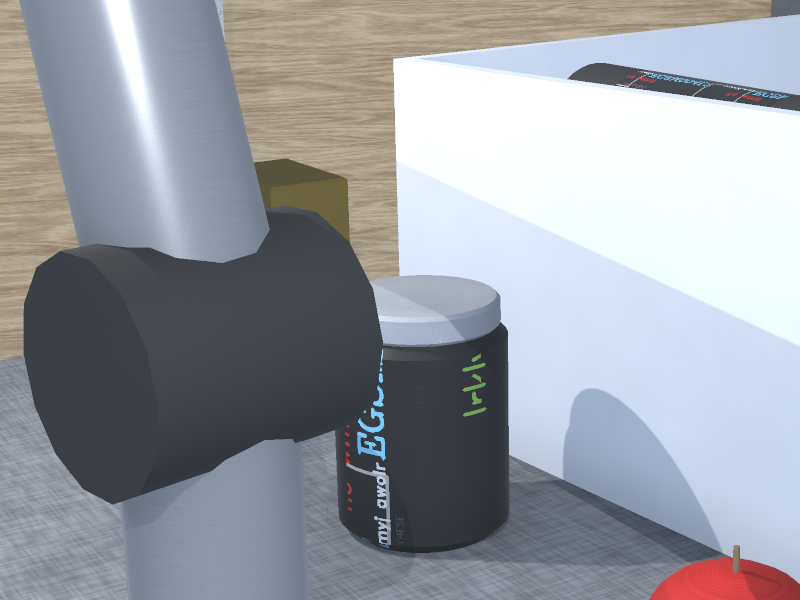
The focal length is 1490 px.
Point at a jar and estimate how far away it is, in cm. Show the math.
Position in the image: (431, 421)
Edge pixels: (422, 275), (422, 552)
Size in the image = 552 - 275 = 277 px
Actual size ≈ 14.2 cm
Depth = focal length × actual size / size in the image = 1490 × 14.2 / 277 = 76.4 cm
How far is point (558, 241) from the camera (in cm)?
79.4
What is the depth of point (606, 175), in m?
0.754
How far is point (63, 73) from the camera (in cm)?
44.7
